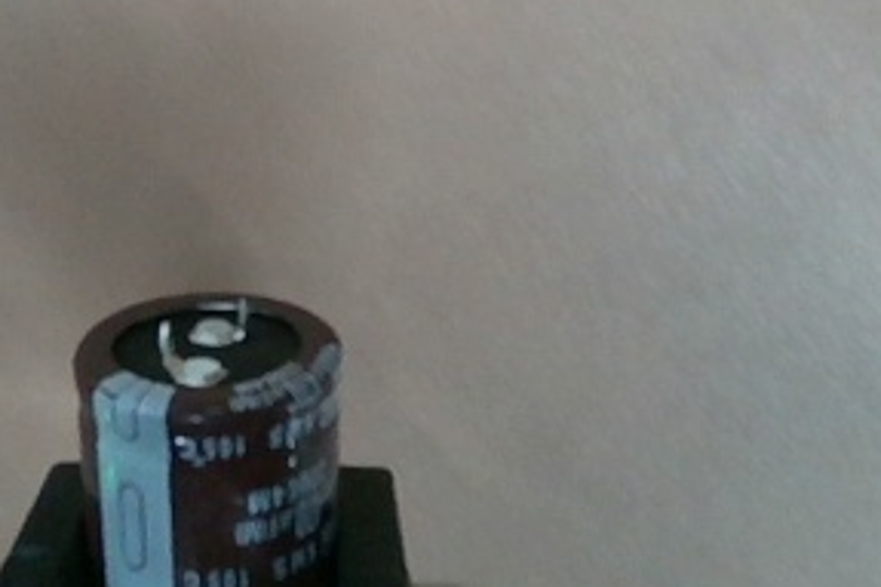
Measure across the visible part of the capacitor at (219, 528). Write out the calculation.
Actual span ≈ 2.6 cm
Opposite edges: (93, 528), (333, 528)
Span in pixels = 333 - 93 = 240 px
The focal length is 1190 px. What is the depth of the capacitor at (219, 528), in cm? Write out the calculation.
Depth = focal length × actual span / span in pixels = 1190 × 2.6 / 240 = 12.9 cm
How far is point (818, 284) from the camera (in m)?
0.19
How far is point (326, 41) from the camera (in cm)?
18.0
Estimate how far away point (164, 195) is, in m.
0.19
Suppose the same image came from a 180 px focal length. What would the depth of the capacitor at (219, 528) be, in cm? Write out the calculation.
Depth = focal length × actual span / span in pixels = 180 × 2.6 / 240 = 1.9 cm
